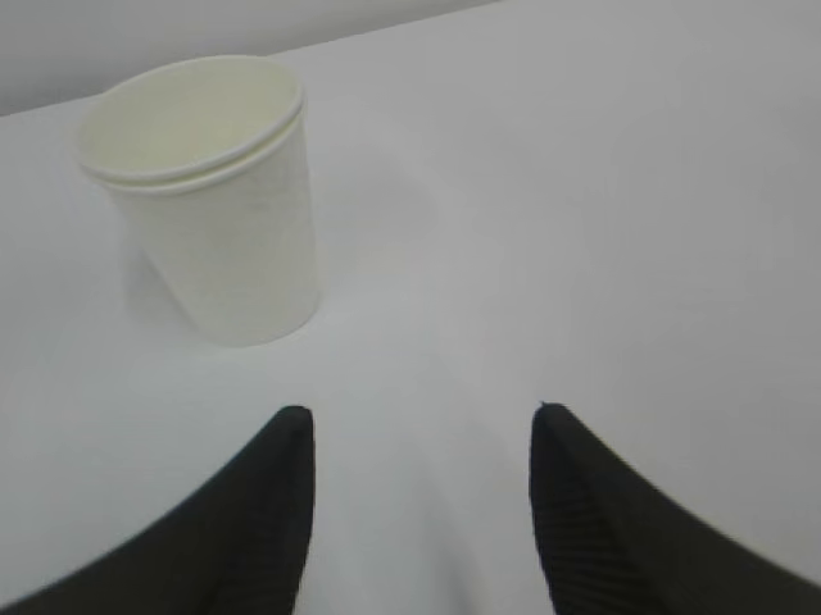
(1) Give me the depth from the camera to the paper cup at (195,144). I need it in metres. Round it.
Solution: Approx. 0.22 m.
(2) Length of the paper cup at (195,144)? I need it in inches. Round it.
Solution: Approx. 4 in.
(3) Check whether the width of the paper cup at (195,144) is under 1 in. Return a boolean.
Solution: False
